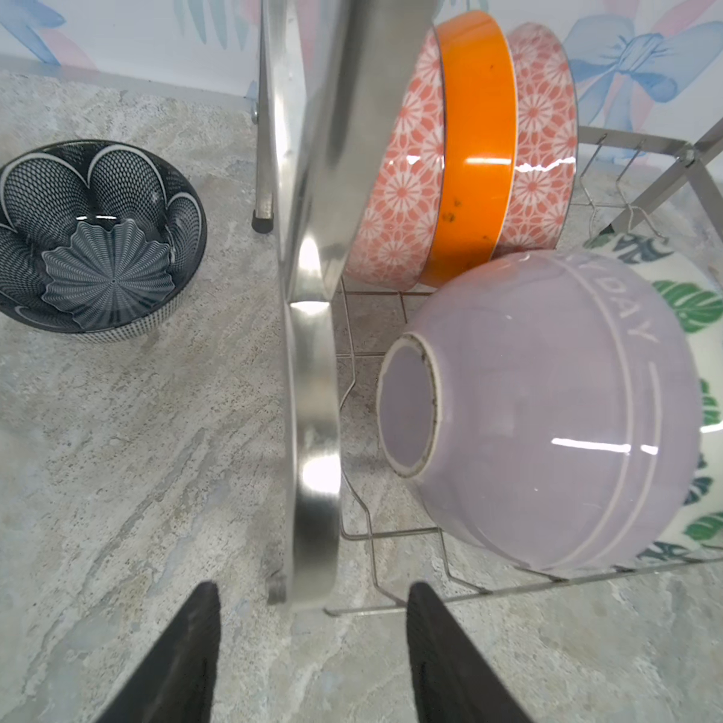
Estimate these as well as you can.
[request] Which direction, right or left, would a camera pan that heads away from the dark blue flower-patterned bowl seen at (84, 224)? Answer in JSON.
[reply] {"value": "right"}
[request] If you push the dark blue flower-patterned bowl seen at (84, 224) toward the centre of the photo, on which side of it are you, right or left? Answer in JSON.
[reply] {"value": "left"}
